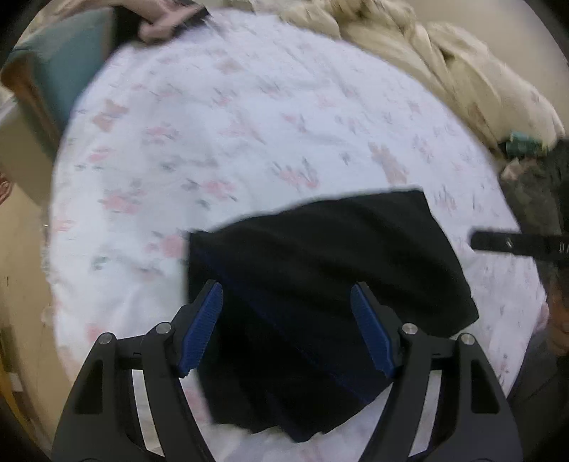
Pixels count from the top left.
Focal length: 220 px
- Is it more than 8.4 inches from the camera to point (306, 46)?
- Yes.
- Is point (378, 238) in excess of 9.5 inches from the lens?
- No.
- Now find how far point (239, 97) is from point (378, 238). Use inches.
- 10.9 inches.
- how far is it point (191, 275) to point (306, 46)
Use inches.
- 24.8 inches.
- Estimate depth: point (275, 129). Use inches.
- 10.4 inches.
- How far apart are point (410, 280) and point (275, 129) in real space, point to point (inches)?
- 9.3 inches.
